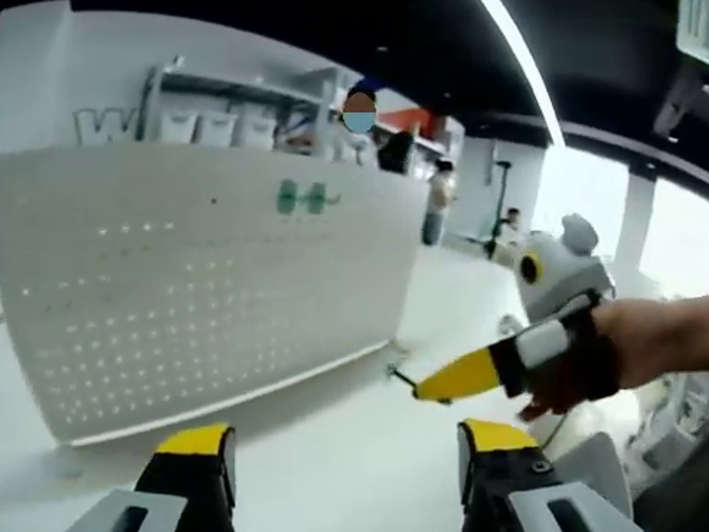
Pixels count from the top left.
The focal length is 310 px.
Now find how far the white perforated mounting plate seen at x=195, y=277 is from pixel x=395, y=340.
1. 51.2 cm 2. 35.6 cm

1. 51.2 cm

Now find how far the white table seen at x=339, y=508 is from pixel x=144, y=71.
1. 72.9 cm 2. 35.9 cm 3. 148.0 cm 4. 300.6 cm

4. 300.6 cm

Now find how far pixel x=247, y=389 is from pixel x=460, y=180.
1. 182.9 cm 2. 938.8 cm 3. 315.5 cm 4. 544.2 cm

4. 544.2 cm

